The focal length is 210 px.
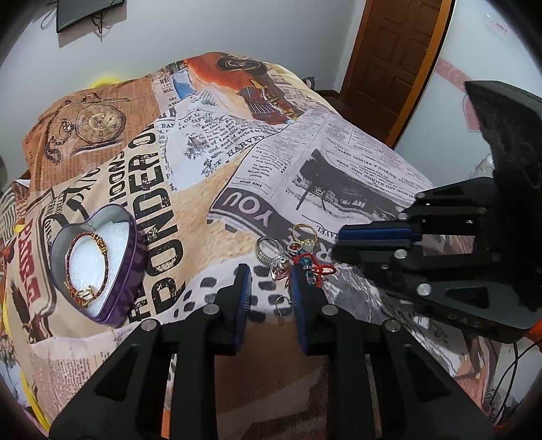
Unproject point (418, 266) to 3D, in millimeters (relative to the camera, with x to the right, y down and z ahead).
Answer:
(76, 25, 85)

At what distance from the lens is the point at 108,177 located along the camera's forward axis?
0.189 m

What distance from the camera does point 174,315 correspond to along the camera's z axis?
4.79 inches

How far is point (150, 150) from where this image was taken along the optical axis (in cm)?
22.4

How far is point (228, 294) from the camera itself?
91mm

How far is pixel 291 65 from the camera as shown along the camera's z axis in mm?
1400

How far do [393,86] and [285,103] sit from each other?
5.280 feet

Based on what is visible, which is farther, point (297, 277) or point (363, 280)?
point (363, 280)

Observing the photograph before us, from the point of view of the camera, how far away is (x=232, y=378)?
84 millimetres

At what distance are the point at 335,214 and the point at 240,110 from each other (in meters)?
0.263

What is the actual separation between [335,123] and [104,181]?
35.1 cm

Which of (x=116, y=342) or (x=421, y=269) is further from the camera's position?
(x=116, y=342)

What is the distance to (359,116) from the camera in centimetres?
172.8

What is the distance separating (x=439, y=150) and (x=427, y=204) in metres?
1.113

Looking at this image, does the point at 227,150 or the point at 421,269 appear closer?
the point at 421,269

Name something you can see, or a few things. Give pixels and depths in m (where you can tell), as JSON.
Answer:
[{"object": "silver ring", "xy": [271, 254]}, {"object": "wooden door", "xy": [393, 51]}, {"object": "gold ring", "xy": [305, 234]}, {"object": "purple heart-shaped tin", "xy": [98, 267], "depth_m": 0.123}, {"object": "red beaded bracelet", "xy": [312, 266]}]

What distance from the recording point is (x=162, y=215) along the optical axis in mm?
183

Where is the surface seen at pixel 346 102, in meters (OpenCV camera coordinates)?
(0.772, -1.205, 1.818)
